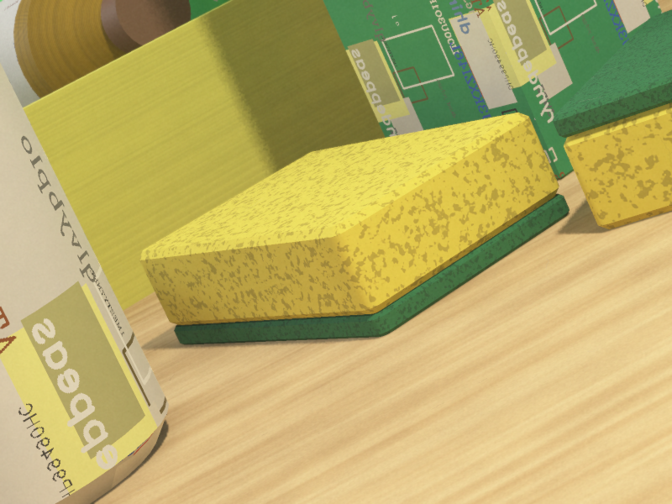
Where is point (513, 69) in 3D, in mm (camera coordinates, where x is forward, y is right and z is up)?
(566, 50, 51)

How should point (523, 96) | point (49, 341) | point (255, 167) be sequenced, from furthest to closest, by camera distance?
point (255, 167) → point (523, 96) → point (49, 341)

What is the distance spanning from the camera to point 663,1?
78.1 cm

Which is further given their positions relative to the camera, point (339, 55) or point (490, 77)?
point (339, 55)

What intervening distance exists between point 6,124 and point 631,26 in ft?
0.696

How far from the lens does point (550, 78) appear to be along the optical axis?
0.574 m

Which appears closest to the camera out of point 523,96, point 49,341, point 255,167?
point 49,341

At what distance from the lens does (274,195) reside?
0.571 m

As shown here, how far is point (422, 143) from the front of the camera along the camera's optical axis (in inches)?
21.50

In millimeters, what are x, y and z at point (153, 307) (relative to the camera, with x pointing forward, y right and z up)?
(658, -60, -18)

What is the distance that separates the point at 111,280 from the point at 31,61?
0.380 ft

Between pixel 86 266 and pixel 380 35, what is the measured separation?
152mm

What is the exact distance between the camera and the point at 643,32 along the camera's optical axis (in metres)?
0.548

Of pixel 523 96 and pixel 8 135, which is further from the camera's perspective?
pixel 523 96

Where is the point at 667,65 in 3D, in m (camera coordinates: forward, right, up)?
(0.492, 0.081, 0.046)

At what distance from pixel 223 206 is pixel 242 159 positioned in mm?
113

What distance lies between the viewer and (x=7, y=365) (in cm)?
45.8

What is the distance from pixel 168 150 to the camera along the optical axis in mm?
687

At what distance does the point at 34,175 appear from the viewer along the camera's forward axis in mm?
474

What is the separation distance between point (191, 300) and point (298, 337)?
0.049m

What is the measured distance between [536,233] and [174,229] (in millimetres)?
195

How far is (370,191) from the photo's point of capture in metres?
0.516

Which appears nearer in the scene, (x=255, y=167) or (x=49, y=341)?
(x=49, y=341)
